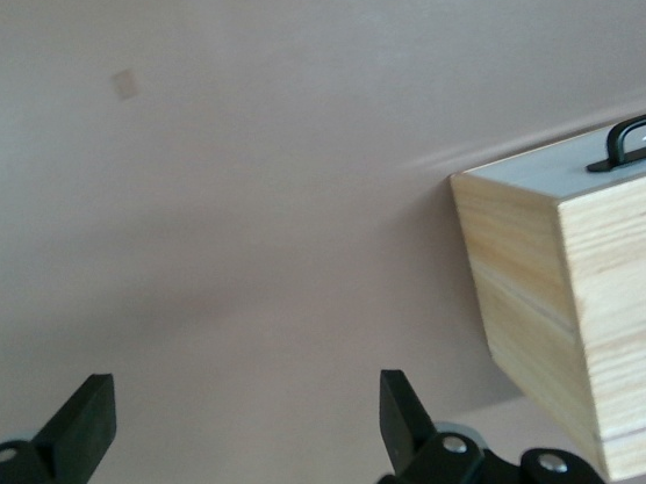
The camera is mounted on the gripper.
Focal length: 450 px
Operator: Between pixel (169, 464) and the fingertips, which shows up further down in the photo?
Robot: Pixel (169, 464).
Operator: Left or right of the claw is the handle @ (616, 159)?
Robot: Right.
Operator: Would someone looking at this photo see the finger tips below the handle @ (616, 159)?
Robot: Yes.
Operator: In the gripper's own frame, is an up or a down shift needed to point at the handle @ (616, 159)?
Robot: Up.
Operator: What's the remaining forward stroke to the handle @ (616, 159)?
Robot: Around 0.221 metres.
